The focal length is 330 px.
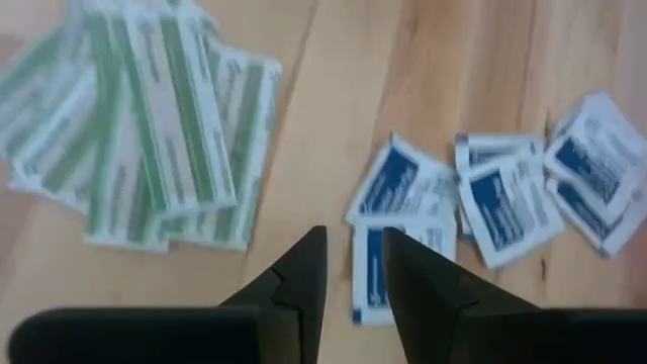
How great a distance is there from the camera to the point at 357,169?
0.161 metres

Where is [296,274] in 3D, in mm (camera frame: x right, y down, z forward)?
(-6, 20, 72)

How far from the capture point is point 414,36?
0.582 ft

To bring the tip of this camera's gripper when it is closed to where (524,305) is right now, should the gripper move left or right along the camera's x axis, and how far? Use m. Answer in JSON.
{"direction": "right", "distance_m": 0.026}

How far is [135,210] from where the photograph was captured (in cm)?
14.2

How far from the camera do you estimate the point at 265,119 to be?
15.8 centimetres

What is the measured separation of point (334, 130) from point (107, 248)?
0.115m

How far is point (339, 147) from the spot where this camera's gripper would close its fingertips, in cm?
6.4

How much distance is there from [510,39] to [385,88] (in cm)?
8.2

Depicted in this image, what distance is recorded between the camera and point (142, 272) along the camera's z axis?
14.1 centimetres

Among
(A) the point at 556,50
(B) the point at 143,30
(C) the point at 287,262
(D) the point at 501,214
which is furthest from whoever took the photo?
(A) the point at 556,50

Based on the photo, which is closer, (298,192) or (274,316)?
(274,316)

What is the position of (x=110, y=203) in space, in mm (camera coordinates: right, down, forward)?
(-92, 9, 140)

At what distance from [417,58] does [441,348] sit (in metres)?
0.151

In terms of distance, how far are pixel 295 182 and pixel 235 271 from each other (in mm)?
49

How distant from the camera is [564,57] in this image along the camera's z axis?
189 millimetres

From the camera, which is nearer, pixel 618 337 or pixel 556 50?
pixel 618 337

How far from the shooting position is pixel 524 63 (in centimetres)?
18.4

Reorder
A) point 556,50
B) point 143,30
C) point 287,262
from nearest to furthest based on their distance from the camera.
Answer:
1. point 287,262
2. point 143,30
3. point 556,50

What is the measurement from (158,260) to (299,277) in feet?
0.327

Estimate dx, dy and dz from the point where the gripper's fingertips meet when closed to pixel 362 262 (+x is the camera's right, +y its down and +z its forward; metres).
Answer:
(0.007, 0.019, 0.044)

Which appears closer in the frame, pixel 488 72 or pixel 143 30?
pixel 143 30

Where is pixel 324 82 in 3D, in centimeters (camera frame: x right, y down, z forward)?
(0.0, -5.1, 16.6)

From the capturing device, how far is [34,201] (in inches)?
5.44

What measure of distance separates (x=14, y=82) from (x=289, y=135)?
0.401ft

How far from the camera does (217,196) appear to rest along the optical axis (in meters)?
0.147

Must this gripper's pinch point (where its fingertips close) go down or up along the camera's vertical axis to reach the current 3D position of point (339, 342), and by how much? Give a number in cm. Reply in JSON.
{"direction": "down", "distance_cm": 5.3}
